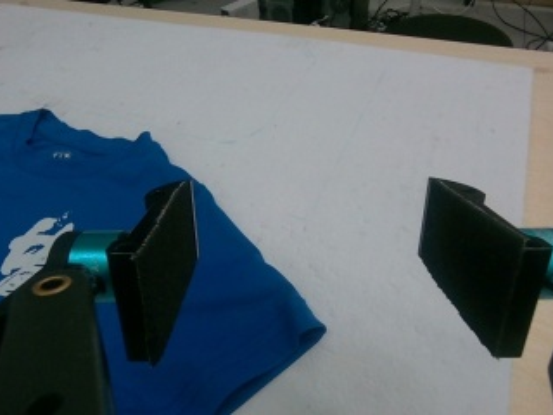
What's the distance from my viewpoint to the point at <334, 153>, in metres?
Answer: Roughly 0.286 m.
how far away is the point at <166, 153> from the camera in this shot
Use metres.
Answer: That's 0.287 m.
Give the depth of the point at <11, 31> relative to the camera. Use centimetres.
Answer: It's roughly 52.9 cm from the lens.
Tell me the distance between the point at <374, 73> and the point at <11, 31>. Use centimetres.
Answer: 51.9 cm or so.
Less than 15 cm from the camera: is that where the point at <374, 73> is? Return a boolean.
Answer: false
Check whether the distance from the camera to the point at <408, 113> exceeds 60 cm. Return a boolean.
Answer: false
